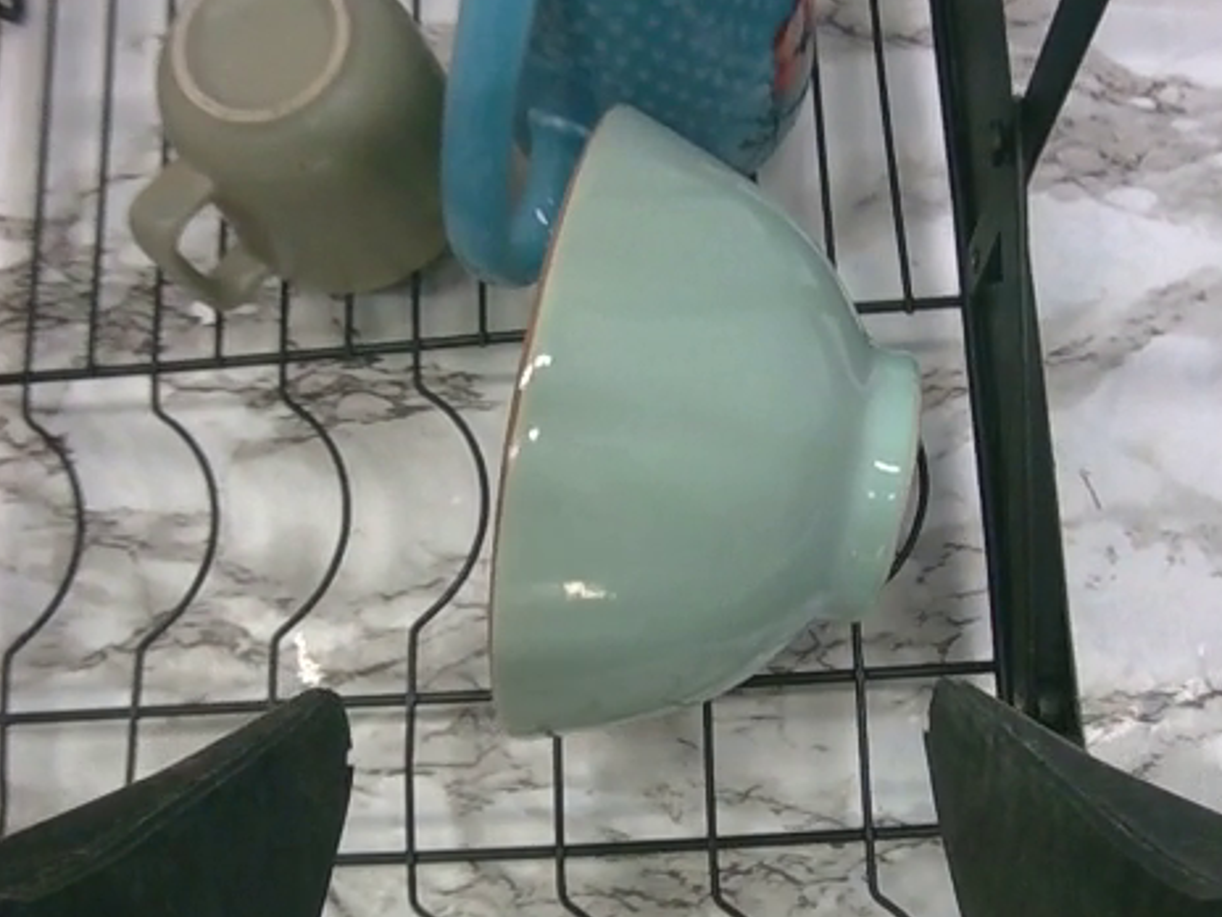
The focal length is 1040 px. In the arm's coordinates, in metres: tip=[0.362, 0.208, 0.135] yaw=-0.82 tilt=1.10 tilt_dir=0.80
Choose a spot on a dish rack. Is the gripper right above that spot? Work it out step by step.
Dish rack: pixel (80, 451)
Where the gripper would land: (699, 752)
Gap right in the image ≈ -0.176 m
Gap up in the image ≈ 0.086 m
Image right, in the arm's axes = (cos(yaw), sin(yaw)) = (cos(-0.82), sin(-0.82)) = (0.682, -0.731)
Image up, in the arm's axes = (-sin(yaw), cos(yaw)) = (0.731, 0.682)
Move = gap right × image right + gap up × image up = -0.176 × (0.682, -0.731) + 0.086 × (0.731, 0.682) = (-0.057, 0.187) m
Goal = tip + move = (0.362, 0.208) + (-0.057, 0.187) = (0.305, 0.395) m
Distance to move = √((-0.057)² + 0.187²) = 0.195 m
Lined up (within 0.02 m)? 0.195 ≥ 0.02, so no
